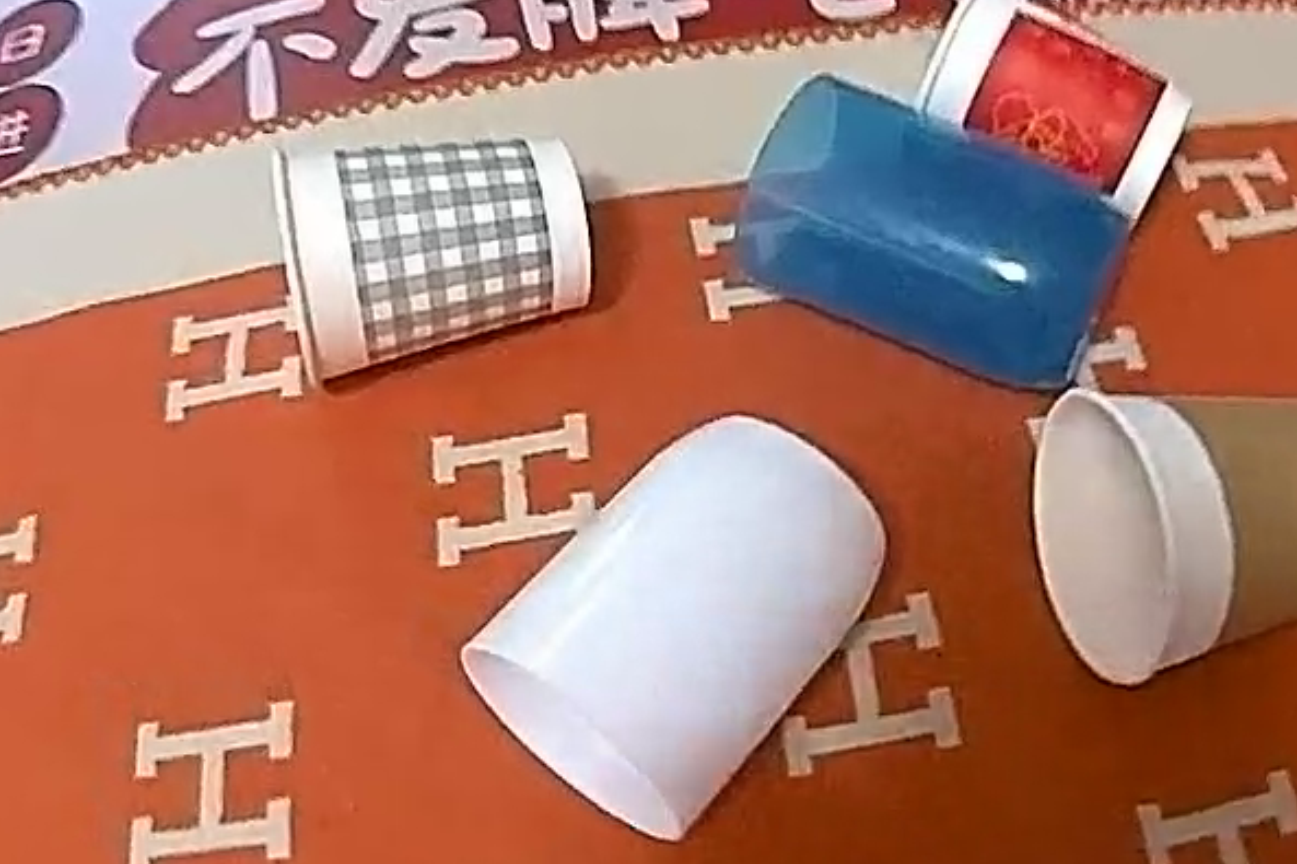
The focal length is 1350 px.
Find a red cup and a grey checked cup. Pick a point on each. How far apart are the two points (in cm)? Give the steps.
Red cup: pixel (1050, 97), depth ≈ 37.6 cm
Grey checked cup: pixel (434, 254), depth ≈ 37.5 cm
Difference across the image ≈ 19.5 cm
Depth difference = 37.6 − 37.5 = 0.1 cm
Straight-line distance = √(difference across the image² + depth difference²) = √(19.5² + 0.1²) = 19.5 cm
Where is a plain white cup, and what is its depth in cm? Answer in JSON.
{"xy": [679, 622], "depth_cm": 30.6}
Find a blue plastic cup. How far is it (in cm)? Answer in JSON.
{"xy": [930, 254], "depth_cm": 35.8}
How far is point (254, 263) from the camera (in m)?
0.452
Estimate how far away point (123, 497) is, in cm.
41.1
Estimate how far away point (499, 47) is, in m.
0.498
